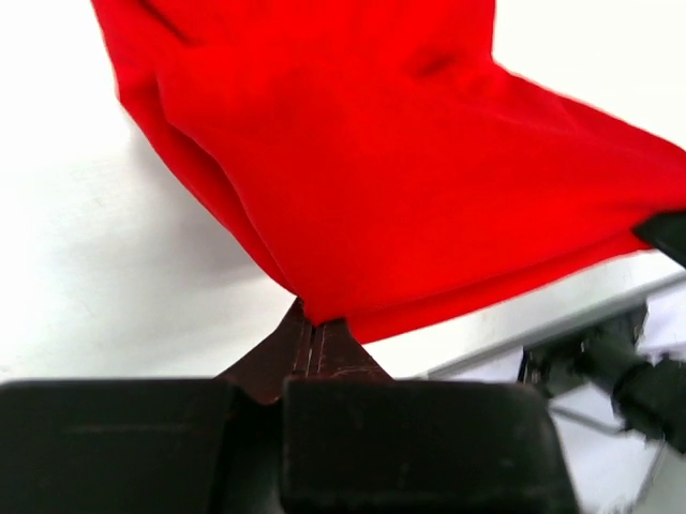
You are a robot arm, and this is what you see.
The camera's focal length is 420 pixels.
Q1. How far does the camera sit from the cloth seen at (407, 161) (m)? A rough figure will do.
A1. 0.23 m

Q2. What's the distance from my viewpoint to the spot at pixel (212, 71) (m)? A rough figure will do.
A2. 0.21 m

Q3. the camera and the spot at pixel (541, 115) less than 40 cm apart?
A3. yep

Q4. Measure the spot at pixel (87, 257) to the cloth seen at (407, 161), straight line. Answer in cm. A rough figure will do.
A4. 20 cm

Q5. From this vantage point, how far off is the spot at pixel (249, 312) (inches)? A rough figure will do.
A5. 12 in

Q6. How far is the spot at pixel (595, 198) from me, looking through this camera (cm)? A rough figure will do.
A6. 20 cm

